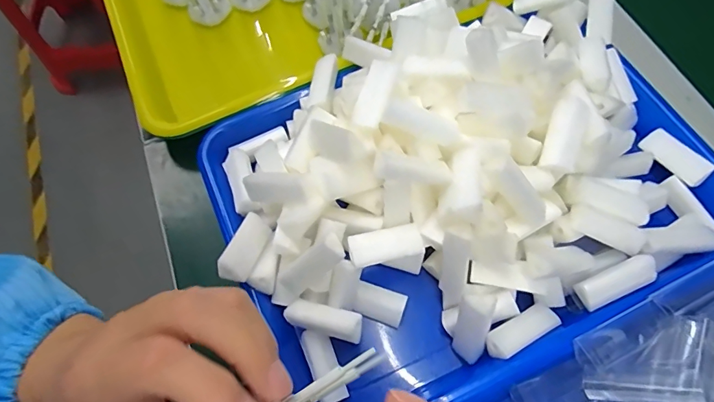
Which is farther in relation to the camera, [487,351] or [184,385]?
[487,351]

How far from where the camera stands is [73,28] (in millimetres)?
1251

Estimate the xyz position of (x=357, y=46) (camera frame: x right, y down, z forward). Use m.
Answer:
(0.001, -0.119, 0.341)

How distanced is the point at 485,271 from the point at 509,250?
0.089 feet

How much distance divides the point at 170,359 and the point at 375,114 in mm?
182

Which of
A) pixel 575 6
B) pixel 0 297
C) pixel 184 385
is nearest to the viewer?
pixel 184 385

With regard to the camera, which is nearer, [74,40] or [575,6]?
[575,6]

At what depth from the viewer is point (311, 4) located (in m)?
0.39

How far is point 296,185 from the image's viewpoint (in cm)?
27.7

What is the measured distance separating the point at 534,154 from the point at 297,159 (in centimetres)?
15.8

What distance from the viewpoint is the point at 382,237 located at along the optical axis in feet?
0.92

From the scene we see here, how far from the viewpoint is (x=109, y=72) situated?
1.15 metres

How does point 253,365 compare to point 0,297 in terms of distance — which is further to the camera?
point 0,297

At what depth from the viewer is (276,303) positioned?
288 mm

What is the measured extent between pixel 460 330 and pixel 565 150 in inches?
5.06

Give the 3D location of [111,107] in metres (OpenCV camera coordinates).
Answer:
(-0.690, -0.261, 1.242)

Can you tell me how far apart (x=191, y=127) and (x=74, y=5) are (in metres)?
1.24

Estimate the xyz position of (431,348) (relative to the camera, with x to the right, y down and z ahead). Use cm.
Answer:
(4.9, 9.7, 29.2)

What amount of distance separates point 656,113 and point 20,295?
43.6 centimetres

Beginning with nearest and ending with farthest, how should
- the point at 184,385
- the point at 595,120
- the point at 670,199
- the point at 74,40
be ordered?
the point at 184,385, the point at 595,120, the point at 670,199, the point at 74,40

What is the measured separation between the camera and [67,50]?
3.802 feet

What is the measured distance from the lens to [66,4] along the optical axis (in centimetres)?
125.0

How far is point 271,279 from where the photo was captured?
0.934ft
